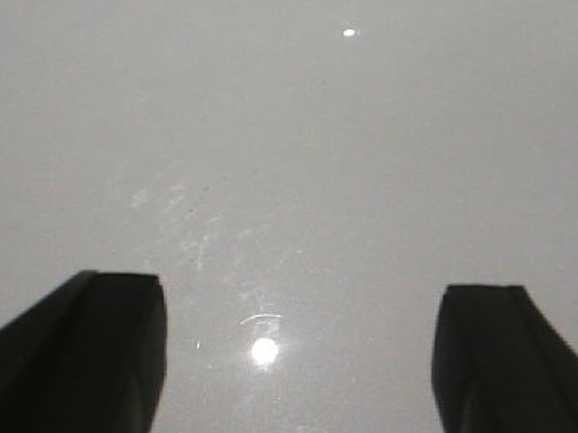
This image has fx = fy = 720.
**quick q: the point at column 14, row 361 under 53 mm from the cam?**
No

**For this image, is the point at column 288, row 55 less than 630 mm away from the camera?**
Yes

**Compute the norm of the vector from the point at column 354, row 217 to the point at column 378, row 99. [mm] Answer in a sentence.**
The Euclidean distance from the point at column 354, row 217 to the point at column 378, row 99 measures 99 mm.

